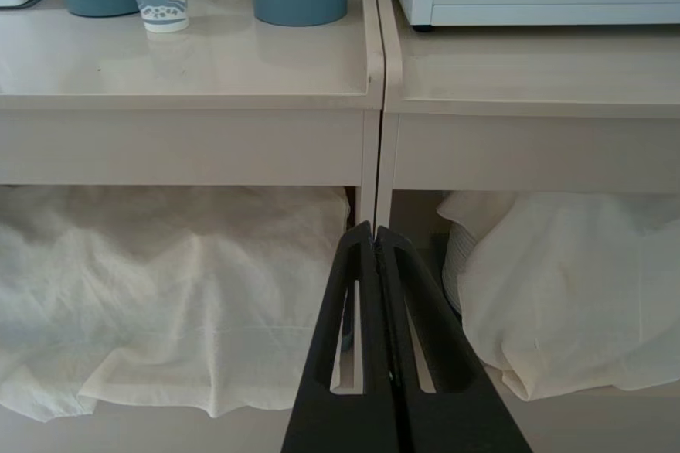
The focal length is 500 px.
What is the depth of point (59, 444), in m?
0.944
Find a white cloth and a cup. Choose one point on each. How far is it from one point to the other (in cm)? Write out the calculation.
White cloth: pixel (617, 283), depth ≈ 72.3 cm
Cup: pixel (163, 20), depth ≈ 56.9 cm
Gap in the image plane ≈ 67.4 cm
Depth gap = 72.3 − 56.9 = 15.4 cm
Total distance = √(gap in the image plane² + depth gap²) = √(67.4² + 15.4²) = 69.1 cm
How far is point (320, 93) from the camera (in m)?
0.455
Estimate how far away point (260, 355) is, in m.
0.786
